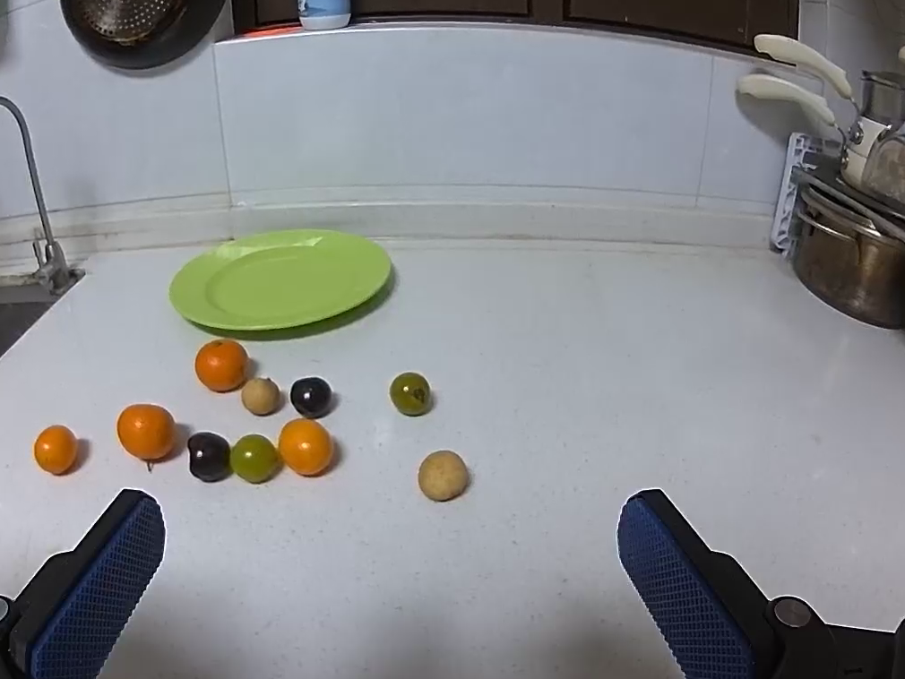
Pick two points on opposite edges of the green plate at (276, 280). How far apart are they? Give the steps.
Actual size ≈ 21.6 cm
Edges: (170, 294), (391, 266)
Size in the image = √((391 - 170)² + (294 - 266)²) = 223 px
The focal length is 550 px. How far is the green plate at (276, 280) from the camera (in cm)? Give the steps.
Distance = focal length × actual size / size in the image = 550 × 21.6 / 223 = 53.3 cm
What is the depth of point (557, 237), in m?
0.63
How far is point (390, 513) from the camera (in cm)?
29.7
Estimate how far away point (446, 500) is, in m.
0.30
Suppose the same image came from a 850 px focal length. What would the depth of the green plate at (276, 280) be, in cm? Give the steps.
Distance = focal length × actual size / size in the image = 850 × 21.6 / 223 = 82.3 cm
